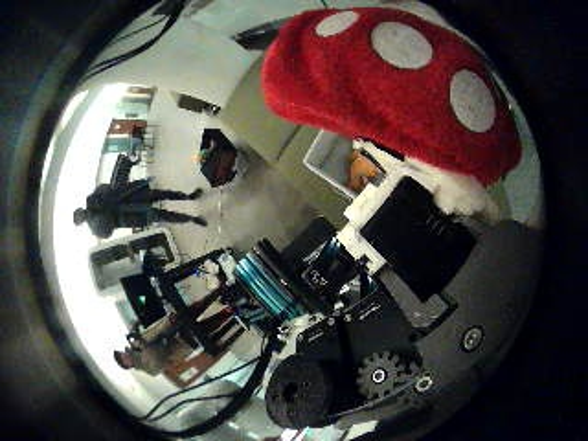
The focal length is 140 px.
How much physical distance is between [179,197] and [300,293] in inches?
76.37

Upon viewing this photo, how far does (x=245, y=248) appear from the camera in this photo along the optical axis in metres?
1.50

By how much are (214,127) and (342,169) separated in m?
1.90

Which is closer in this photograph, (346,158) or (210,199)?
(346,158)

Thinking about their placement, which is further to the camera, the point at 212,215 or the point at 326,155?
the point at 212,215

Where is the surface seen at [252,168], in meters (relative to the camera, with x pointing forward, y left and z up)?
(1.264, 0.375, 0.470)

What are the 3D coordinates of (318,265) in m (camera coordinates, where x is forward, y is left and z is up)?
(0.381, -0.079, -0.141)

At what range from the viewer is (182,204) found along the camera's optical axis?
2.13 meters

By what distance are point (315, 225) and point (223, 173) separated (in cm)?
88.4

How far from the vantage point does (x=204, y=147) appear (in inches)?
45.02

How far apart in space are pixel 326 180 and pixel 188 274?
172.1 centimetres

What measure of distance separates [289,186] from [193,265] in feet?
3.71

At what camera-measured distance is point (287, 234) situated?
122.3 centimetres

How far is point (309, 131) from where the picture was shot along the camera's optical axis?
0.51m

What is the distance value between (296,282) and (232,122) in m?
0.92

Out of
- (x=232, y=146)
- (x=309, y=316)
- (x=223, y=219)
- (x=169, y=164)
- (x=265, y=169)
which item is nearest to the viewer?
(x=309, y=316)

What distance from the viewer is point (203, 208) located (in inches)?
70.40

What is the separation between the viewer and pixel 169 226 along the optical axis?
109.01 inches

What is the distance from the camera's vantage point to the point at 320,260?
416mm

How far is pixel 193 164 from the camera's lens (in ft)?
5.89

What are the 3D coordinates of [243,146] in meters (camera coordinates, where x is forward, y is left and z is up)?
(1.277, 0.492, 0.726)

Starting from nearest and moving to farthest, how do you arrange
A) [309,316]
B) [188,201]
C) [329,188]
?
[309,316], [329,188], [188,201]

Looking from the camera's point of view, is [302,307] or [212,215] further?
[212,215]
